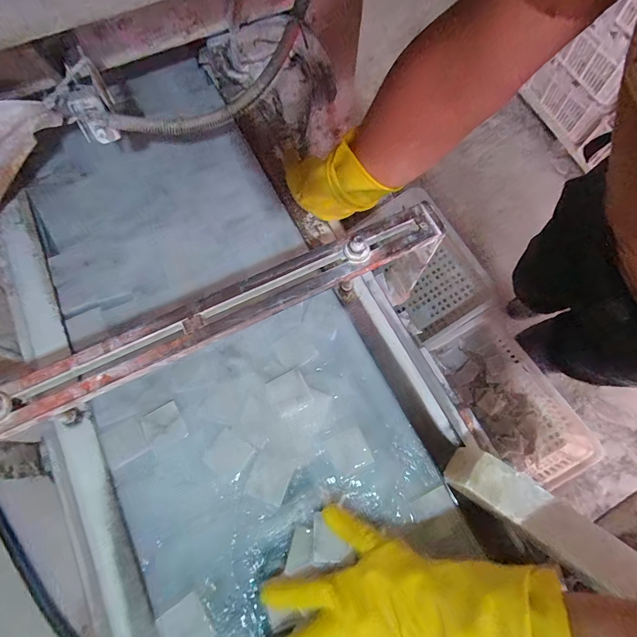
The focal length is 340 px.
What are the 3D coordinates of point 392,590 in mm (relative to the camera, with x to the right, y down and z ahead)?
(75, 274, 346)

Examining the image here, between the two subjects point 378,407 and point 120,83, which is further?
point 120,83

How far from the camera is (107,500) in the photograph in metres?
0.42

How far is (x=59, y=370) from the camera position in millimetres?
344

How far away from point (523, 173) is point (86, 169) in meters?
1.45

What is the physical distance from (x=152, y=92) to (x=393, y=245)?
0.59m

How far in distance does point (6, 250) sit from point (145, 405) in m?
0.34

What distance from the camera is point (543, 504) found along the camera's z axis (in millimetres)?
374

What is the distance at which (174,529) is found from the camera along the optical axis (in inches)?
16.13

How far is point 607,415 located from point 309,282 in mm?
1248

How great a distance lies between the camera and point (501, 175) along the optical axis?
1.35 meters

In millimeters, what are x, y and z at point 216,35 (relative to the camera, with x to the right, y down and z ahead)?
(-173, -478, 578)

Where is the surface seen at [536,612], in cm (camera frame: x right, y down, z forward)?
(17.8, 23.9, 27.9)

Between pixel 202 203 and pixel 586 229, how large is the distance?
61.4 cm

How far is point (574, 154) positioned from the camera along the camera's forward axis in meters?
1.33

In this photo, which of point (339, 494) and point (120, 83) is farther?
point (120, 83)

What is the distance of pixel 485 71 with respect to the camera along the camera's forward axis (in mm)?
274

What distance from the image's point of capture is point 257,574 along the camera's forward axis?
1.306 ft

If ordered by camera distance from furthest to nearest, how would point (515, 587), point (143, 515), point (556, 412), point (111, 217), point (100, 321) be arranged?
point (556, 412) > point (111, 217) > point (100, 321) > point (143, 515) > point (515, 587)

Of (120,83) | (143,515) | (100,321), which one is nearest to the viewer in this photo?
(143,515)

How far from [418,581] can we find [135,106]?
83.9cm

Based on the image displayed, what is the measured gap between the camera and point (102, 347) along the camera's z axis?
35.1 cm

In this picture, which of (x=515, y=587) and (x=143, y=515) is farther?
(x=143, y=515)
